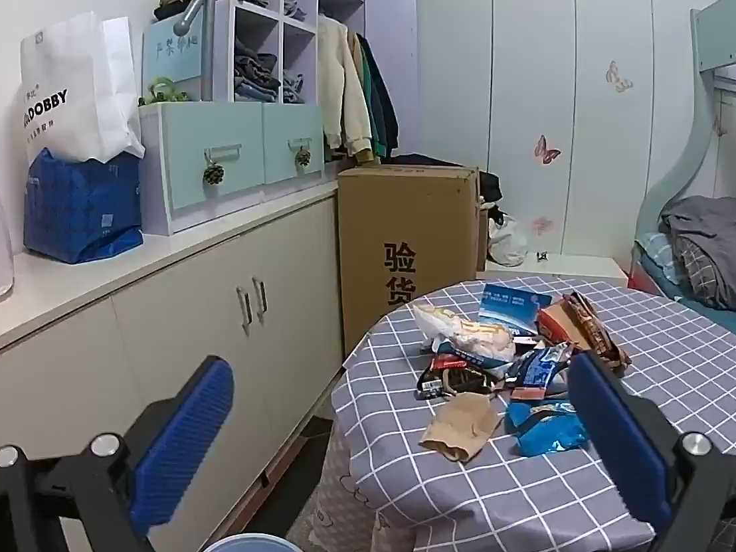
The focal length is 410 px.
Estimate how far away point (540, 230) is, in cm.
189.6
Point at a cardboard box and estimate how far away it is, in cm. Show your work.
Location: (408, 222)
Edge pixels: (340, 260), (477, 256)
Span in pixels = √((477 - 340)² + (260 - 256)²) = 137 px
Actual span ≈ 46.1 cm
Distance from the camera = focal length × actual span / span in pixels = 410 × 46.1 / 137 = 138.0 cm
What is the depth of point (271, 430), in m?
1.048
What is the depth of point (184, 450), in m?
0.077
